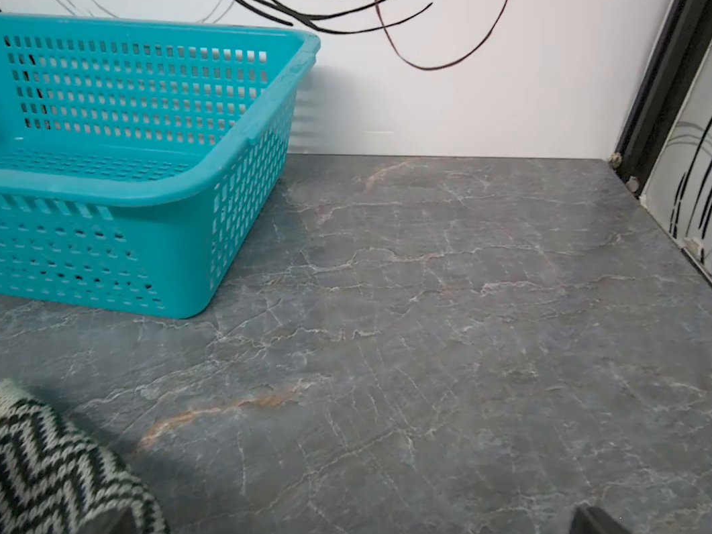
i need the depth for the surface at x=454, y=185 40.8 centimeters
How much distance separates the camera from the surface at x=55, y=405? 23.3 centimeters
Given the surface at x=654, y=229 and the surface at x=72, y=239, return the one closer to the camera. the surface at x=72, y=239
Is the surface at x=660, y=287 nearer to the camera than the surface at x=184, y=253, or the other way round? the surface at x=184, y=253
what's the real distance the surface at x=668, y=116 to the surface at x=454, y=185 22.8 centimeters
